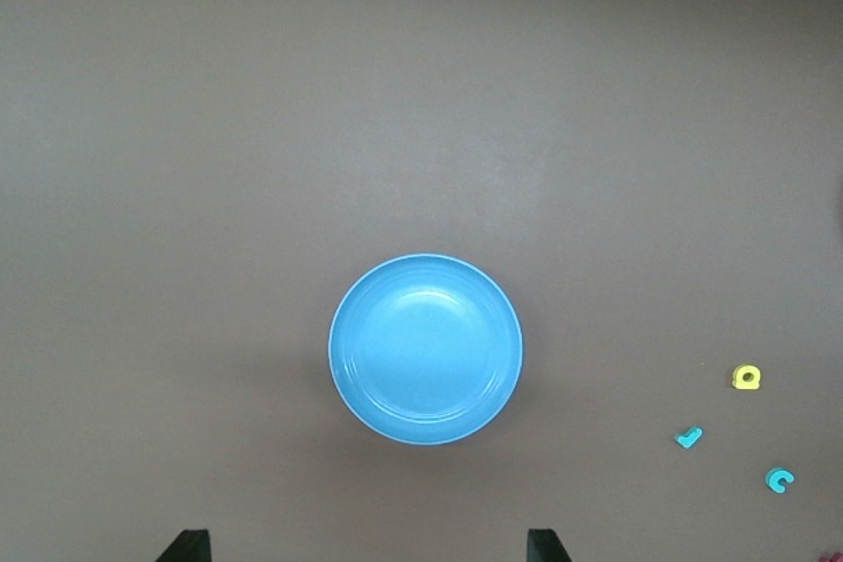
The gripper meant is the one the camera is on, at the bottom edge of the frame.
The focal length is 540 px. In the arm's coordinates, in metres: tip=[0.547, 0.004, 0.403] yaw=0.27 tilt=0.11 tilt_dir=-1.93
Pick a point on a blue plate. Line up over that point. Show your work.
Blue plate: at (425, 338)
Where the gripper would land: (419, 330)
Error right in the image ≈ 0.007 m
Error up in the image ≈ -0.009 m
Image right, in the arm's axes = (cos(yaw), sin(yaw)) = (cos(0.27), sin(0.27)) = (0.964, 0.267)
Image up, in the arm's axes = (-sin(yaw), cos(yaw)) = (-0.267, 0.964)
Move = error right × image right + error up × image up = 0.007 × (0.964, 0.267) + (-0.009) × (-0.267, 0.964) = (0.009, -0.007) m
Target = tip + move = (0.547, 0.004) + (0.009, -0.007) = (0.556, -0.003) m
Length of the move = √(0.009² + (-0.007)²) = 0.011 m
Lined up to begin with (within 0.02 m)? 0.011 < 0.02, so yes
